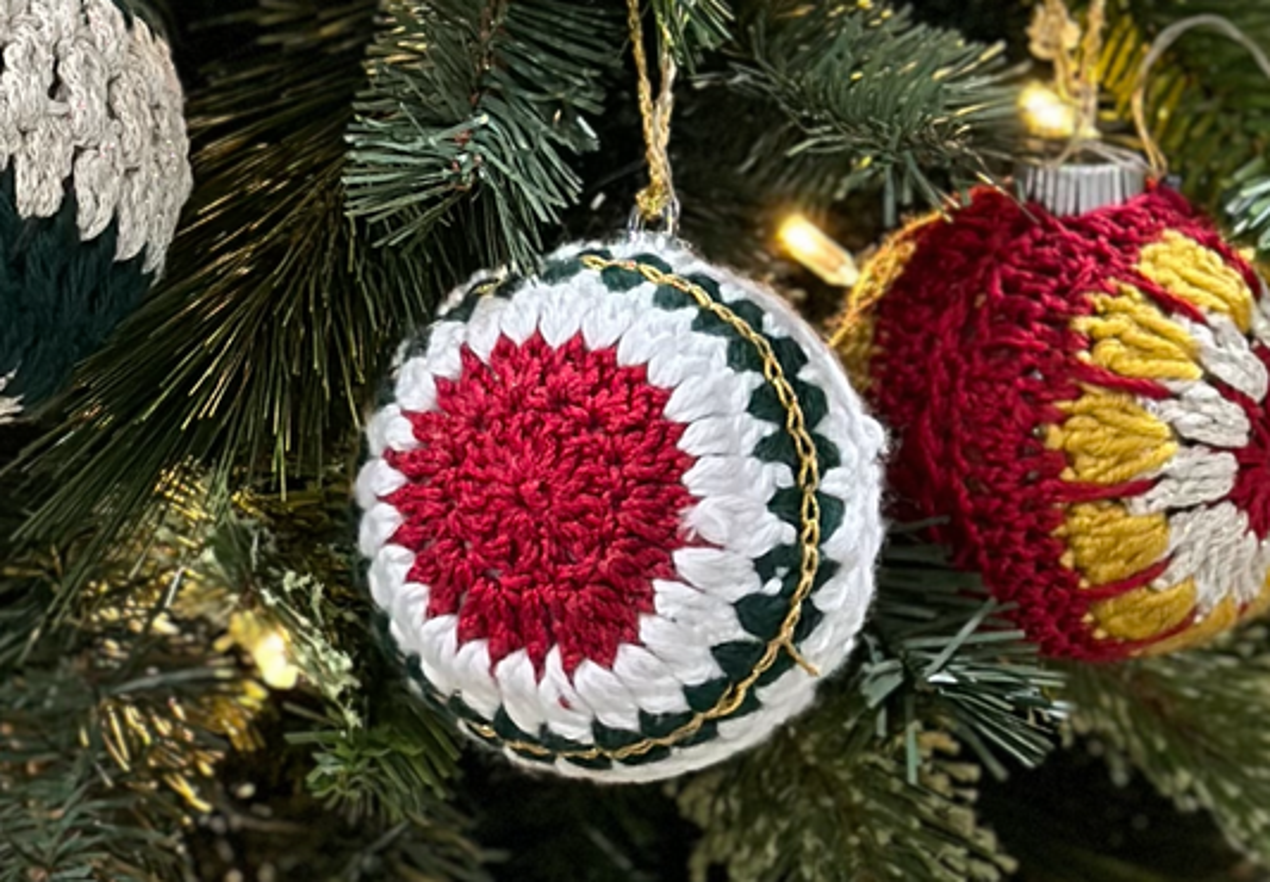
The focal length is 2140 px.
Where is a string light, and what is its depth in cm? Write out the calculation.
Position in the image: (818, 251)
Opposite edges: (782, 222), (854, 282)
Apparent span = √((854 − 782)² + (282 − 222)²) = 94 px
Real span ≈ 1.6 cm
Distance = focal length × real span / apparent span = 2140 × 1.6 / 94 = 36.4 cm
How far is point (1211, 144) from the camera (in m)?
0.39
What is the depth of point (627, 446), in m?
0.29
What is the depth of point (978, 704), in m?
0.32
